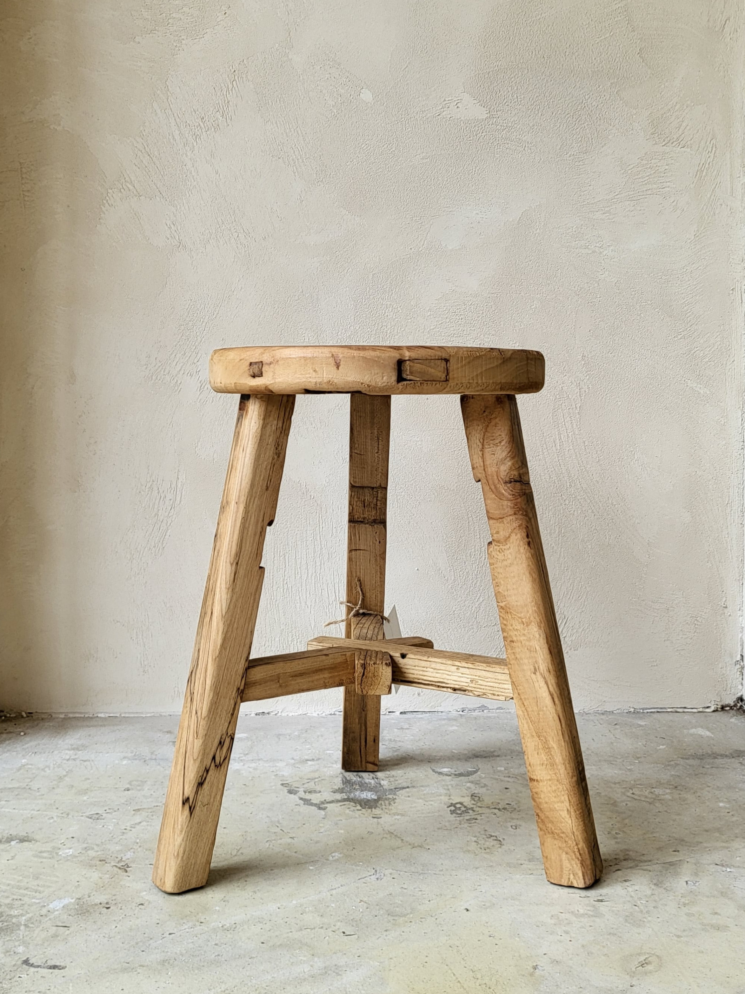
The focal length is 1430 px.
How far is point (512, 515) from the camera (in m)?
1.35
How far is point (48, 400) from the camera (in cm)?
188.0
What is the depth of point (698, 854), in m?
1.44
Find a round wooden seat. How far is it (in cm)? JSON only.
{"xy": [374, 369], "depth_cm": 128.1}
